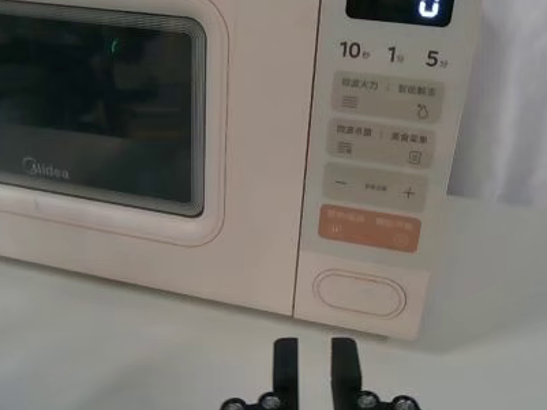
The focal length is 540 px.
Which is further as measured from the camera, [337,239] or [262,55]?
[337,239]

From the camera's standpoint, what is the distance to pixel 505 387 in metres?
0.333

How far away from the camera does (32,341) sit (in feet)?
1.127

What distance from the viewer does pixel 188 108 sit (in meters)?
0.320

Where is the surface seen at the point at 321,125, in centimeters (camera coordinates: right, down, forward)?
(2.7, -4.4, 29.8)

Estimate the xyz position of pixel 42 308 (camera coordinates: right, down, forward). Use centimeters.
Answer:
(-15.6, 7.0, 37.1)

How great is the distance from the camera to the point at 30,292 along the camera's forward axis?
1.269 feet

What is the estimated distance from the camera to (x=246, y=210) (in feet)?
1.094

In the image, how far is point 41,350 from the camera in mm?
337

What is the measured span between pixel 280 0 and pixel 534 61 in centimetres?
43.2

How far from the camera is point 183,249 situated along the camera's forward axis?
0.359m

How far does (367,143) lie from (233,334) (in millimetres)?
157

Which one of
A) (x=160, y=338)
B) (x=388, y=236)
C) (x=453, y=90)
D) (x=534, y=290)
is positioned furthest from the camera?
(x=534, y=290)

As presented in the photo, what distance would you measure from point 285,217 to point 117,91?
12.8 centimetres

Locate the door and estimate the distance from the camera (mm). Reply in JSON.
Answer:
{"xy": [44, 100], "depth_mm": 343}

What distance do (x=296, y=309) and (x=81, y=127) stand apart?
18.2 centimetres

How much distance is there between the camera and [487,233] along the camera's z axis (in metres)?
0.507

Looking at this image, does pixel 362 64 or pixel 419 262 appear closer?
pixel 362 64

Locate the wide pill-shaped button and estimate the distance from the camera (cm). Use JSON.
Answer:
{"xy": [362, 292], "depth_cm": 33.5}
